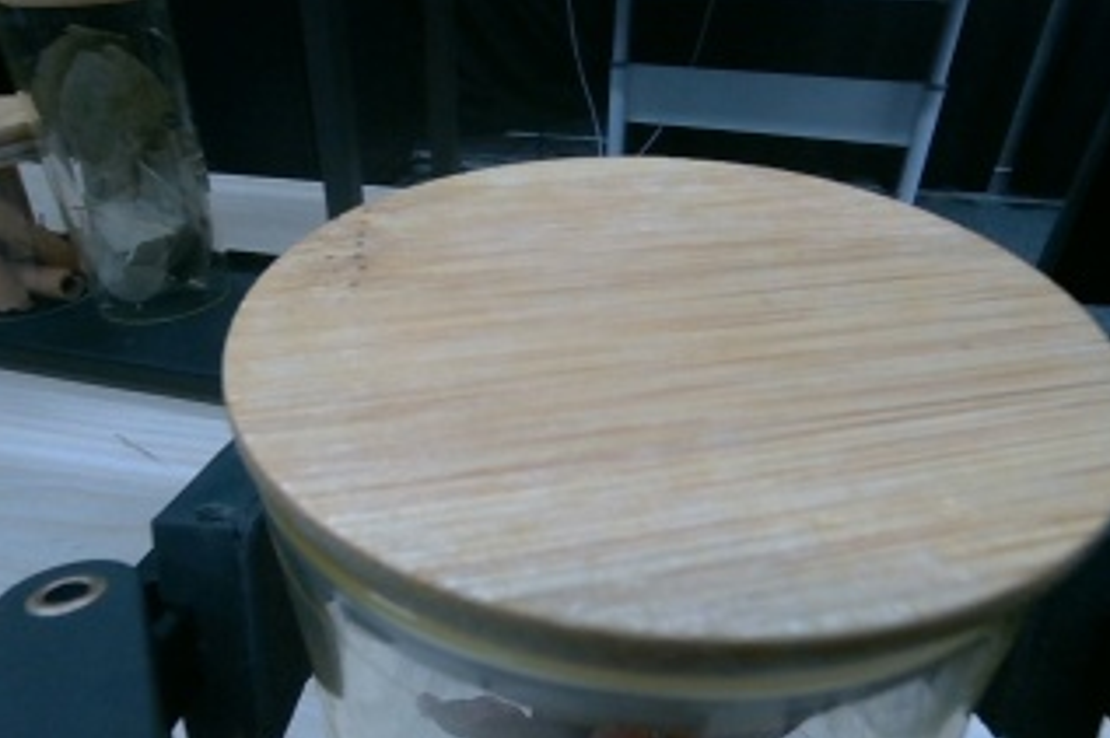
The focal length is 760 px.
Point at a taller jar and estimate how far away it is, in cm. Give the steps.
Location: (82, 22)
Edge pixels: (43, 150), (188, 99)
Apparent span = √((188 - 43)² + (150 - 99)²) = 154 px
Physical span ≈ 6.4 cm
Depth = focal length × physical span / apparent span = 760 × 6.4 / 154 = 31.6 cm
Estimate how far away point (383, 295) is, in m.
0.07
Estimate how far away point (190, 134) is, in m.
0.35
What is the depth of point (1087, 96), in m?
1.91
